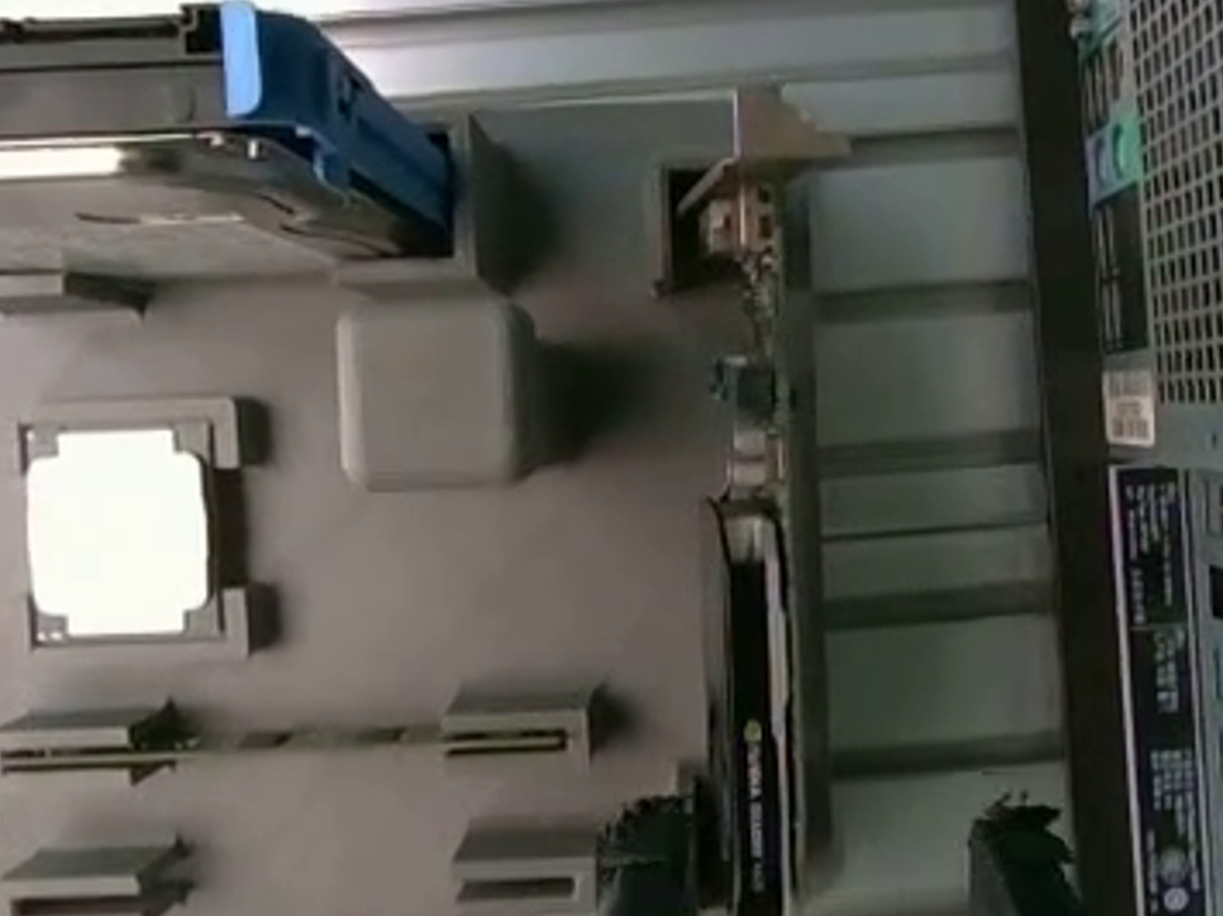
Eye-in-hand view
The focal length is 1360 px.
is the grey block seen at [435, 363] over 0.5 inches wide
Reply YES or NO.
YES
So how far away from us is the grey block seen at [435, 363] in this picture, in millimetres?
206 millimetres, roughly.
